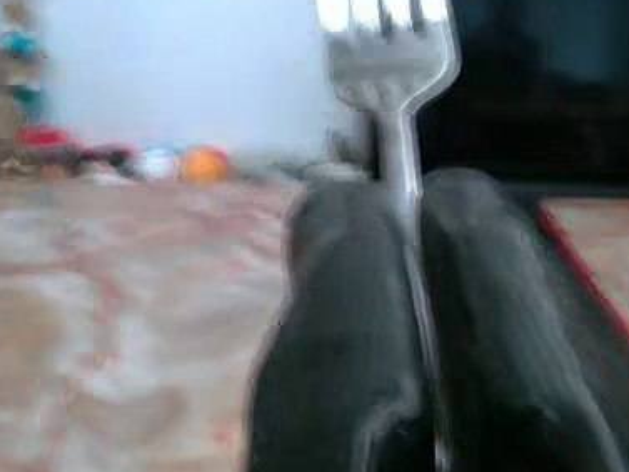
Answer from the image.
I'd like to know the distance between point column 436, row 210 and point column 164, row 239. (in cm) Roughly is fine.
They're about 66 centimetres apart.
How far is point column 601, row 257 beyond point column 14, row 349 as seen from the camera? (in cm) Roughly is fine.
The gap is 17 centimetres.
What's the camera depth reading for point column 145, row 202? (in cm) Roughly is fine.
That's 89 centimetres.
